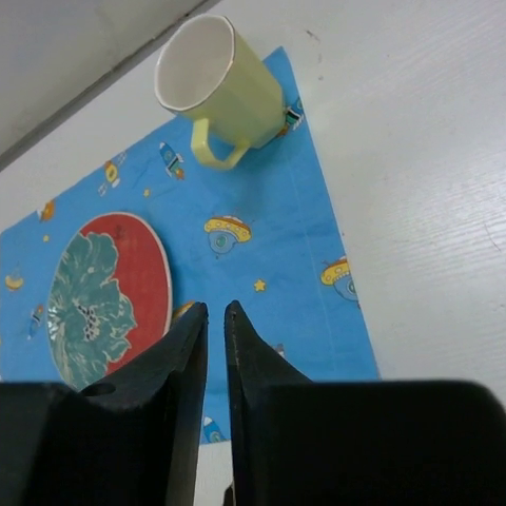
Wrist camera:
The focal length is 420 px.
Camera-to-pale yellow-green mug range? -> Maybe 366 mm.
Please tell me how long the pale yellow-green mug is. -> That's around 119 mm.
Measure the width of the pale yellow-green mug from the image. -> 78 mm wide.
